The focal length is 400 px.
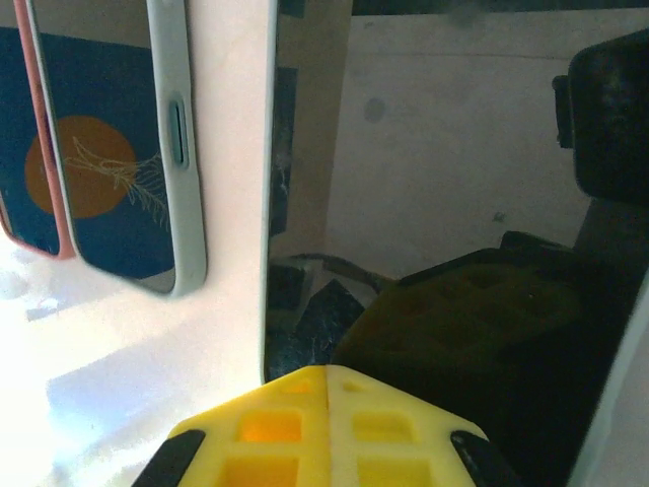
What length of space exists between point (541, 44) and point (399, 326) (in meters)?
0.057

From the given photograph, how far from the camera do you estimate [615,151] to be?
0.061 meters

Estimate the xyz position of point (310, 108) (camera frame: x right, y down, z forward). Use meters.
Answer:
(-0.003, -0.030, 0.089)

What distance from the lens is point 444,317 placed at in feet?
0.263

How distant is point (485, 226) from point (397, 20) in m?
0.042

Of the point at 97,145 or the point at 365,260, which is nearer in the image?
the point at 365,260

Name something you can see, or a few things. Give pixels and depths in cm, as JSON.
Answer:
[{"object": "grey-blue case", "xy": [112, 152], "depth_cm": 13.0}]

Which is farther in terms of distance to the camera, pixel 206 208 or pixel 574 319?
pixel 206 208

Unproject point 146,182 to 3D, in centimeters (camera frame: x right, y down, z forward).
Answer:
(-5.4, -1.9, 12.2)

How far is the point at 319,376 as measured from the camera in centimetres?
8.4

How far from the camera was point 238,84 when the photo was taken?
0.342 feet

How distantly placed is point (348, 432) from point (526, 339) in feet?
0.121

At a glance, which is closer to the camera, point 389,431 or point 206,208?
point 389,431

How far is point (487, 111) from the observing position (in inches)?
2.73

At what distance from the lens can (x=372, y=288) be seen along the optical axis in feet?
0.292

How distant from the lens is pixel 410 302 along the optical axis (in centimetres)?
8.4

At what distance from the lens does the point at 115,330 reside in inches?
7.03

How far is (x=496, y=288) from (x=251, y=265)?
0.068 m
